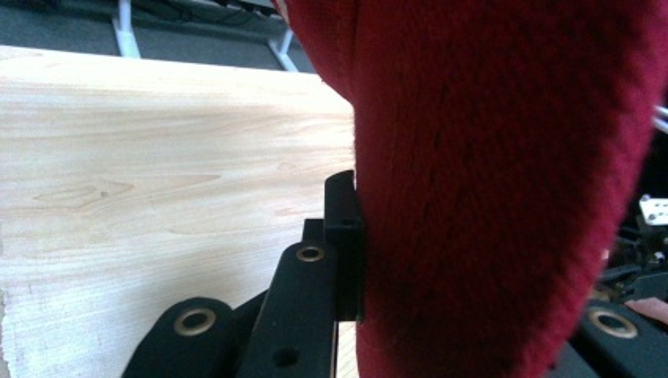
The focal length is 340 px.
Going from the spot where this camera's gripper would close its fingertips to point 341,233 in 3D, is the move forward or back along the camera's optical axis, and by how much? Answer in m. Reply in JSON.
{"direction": "back", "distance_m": 0.025}

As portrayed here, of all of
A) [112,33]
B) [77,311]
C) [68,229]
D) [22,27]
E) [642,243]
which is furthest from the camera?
[112,33]

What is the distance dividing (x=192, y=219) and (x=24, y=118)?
0.525ft

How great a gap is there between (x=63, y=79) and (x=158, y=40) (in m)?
1.365

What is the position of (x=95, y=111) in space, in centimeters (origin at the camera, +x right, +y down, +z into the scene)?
(-21.7, -7.1, 30.8)

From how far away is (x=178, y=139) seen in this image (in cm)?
32.5

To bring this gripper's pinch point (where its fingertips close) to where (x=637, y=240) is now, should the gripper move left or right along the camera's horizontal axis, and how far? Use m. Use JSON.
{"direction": "right", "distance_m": 0.341}

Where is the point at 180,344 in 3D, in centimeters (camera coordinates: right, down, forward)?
(-2.5, 2.5, 5.5)

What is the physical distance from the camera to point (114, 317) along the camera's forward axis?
0.677ft

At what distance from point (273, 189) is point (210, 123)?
10.4cm

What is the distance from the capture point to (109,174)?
27.1 cm

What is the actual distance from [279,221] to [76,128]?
0.189 meters

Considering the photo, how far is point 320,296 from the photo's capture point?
0.208ft

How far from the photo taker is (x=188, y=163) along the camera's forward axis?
31.1 centimetres

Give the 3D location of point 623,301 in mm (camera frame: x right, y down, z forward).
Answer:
(307, 119, 361)

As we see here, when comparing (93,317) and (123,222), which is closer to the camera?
(93,317)

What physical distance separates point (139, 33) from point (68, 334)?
1604mm

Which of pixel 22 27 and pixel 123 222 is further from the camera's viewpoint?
pixel 22 27

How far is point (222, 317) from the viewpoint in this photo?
2.38 inches

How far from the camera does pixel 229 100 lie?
0.400m

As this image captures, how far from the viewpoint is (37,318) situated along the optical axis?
0.192 meters

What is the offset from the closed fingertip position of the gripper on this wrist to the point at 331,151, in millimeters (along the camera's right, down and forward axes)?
(-13, -47, 299)

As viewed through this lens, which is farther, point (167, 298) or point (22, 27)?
point (22, 27)

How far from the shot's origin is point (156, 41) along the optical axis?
4.771ft

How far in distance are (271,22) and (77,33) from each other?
3.502 ft

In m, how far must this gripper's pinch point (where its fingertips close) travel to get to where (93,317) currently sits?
0.193

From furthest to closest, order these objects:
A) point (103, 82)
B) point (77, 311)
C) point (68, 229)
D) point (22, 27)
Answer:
point (22, 27)
point (103, 82)
point (68, 229)
point (77, 311)
